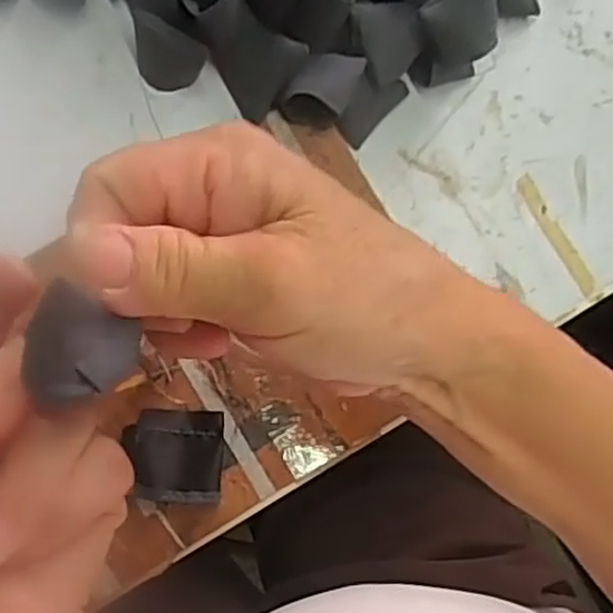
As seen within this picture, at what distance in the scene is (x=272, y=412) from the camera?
39.8 cm

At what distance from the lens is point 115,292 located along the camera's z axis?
0.583 feet

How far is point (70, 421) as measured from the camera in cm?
18.5

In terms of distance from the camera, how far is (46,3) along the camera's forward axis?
0.42 meters

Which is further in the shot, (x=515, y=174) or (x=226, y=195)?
(x=515, y=174)

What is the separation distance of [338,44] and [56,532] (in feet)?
1.05

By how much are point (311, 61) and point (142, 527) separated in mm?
257

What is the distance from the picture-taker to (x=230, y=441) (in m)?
0.39

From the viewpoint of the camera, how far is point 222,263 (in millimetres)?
181

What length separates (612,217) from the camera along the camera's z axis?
46.3cm

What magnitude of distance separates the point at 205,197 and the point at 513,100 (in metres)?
0.32

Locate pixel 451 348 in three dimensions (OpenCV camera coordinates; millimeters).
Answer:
(37, 13, 206)

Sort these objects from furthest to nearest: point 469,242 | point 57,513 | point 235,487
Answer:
point 469,242 > point 235,487 > point 57,513

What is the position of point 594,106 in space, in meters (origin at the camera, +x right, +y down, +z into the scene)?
(0.157, -0.107, 0.468)

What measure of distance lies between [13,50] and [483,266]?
0.29 metres

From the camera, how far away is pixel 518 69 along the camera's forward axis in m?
0.47

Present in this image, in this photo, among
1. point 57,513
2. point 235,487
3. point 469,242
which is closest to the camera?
point 57,513

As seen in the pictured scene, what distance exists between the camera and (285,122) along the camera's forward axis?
16.63 inches

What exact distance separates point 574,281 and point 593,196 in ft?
0.17

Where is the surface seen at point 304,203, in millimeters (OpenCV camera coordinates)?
(-2, -24, 189)

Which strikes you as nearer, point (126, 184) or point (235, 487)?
point (126, 184)

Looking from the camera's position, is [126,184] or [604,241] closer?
[126,184]
